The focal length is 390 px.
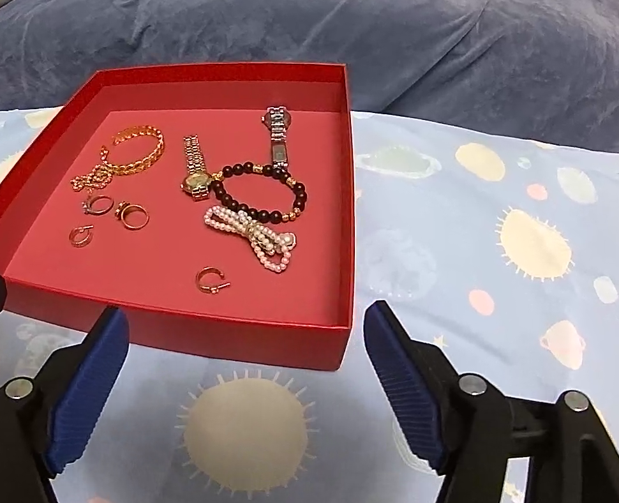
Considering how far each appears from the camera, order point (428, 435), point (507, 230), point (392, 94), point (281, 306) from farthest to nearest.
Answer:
1. point (392, 94)
2. point (507, 230)
3. point (281, 306)
4. point (428, 435)

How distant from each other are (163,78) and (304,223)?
20.1 cm

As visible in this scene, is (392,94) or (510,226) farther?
(392,94)

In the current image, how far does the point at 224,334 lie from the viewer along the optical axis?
174mm

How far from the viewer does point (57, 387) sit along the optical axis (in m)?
0.07

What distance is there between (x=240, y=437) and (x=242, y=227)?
12.7 cm

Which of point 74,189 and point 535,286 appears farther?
point 74,189

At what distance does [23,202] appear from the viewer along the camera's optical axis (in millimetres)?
238

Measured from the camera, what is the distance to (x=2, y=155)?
304 mm

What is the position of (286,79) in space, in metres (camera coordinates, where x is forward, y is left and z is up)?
(0.320, 0.017, 0.149)

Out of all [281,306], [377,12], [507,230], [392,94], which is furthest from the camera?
[392,94]

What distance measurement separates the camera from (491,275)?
0.799 feet

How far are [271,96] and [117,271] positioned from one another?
8.09 inches

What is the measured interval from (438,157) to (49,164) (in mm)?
324

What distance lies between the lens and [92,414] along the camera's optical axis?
3.05 inches

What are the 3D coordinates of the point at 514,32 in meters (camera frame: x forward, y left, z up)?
(0.616, -0.430, 0.406)

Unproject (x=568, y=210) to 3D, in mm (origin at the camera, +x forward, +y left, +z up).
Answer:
(281, -224, 26)

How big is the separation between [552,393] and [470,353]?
6.2 cm

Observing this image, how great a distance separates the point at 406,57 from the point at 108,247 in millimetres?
643

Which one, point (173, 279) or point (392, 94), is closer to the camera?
point (173, 279)

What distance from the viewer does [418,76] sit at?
0.68m

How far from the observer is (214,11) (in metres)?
0.64

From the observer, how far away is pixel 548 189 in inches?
11.64
